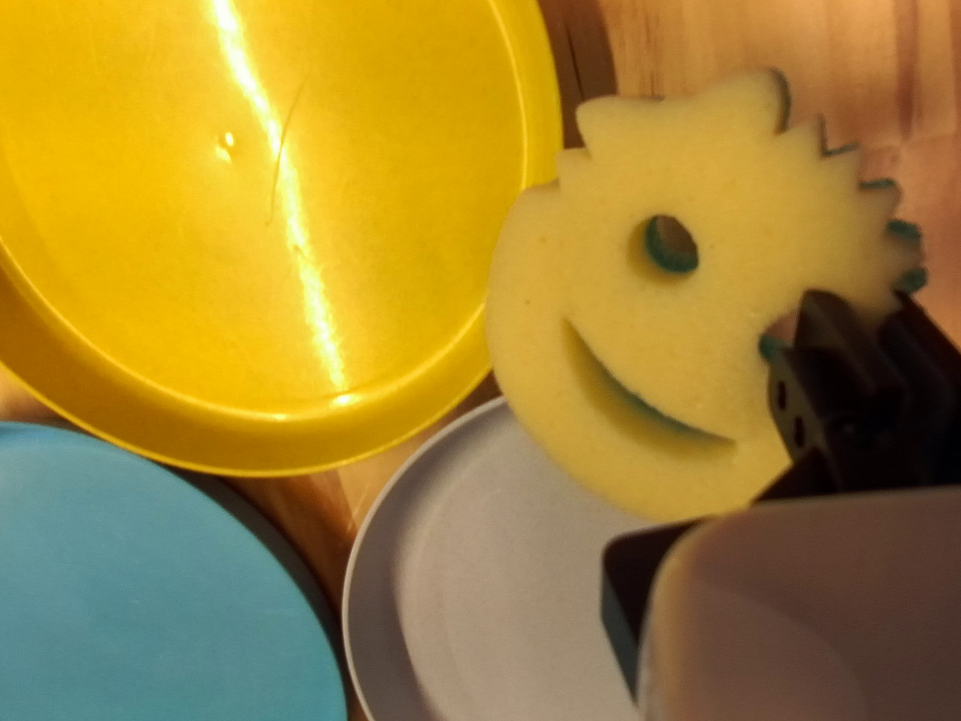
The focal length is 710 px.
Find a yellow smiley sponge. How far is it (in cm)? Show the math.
Pixel: (705, 216)
Opposite edges: (557, 463), (796, 127)
Size in pixels = √((796 − 557)² + (463 − 127)²) = 412 px
True size ≈ 9.2 cm
Distance = focal length × true size ÷ size in pixels = 710 × 9.2 ÷ 412 = 15.9 cm
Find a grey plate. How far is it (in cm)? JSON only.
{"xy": [478, 647], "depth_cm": 31.0}
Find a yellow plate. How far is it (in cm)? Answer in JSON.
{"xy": [233, 169], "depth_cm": 25.7}
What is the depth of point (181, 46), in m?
0.245
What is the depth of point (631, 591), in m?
0.095
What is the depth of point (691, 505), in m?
0.167
